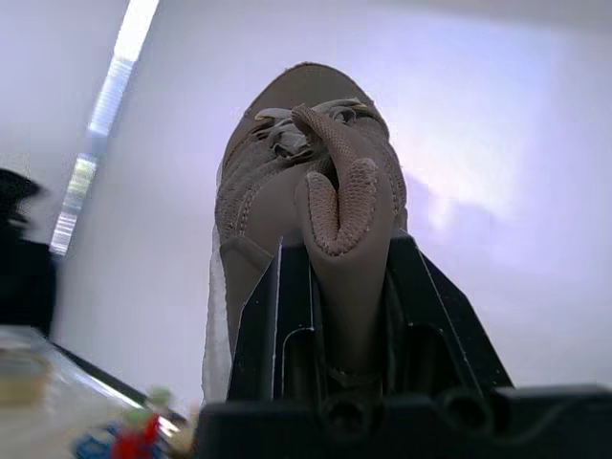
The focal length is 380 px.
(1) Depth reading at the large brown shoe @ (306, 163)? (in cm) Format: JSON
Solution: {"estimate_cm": 11}
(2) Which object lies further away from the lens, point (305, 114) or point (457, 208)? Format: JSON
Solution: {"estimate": "point (457, 208)"}
